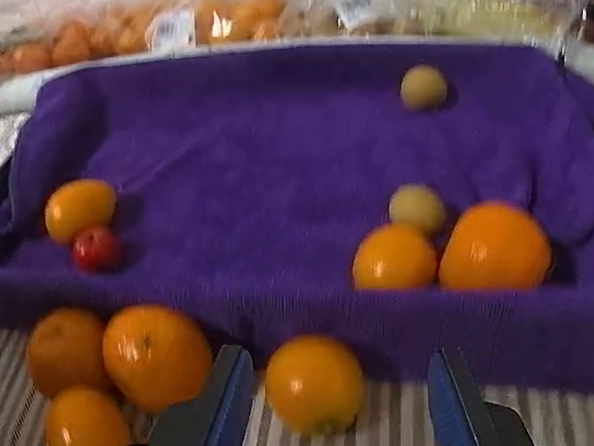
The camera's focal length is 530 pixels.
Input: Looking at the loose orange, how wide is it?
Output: 3.5 cm.
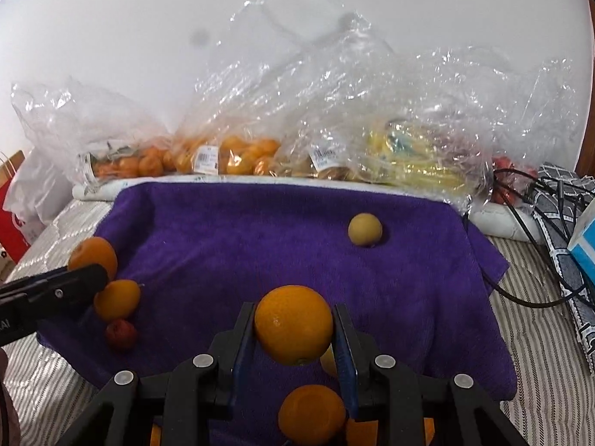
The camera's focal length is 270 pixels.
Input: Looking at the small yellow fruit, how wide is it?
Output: 2.9 cm.
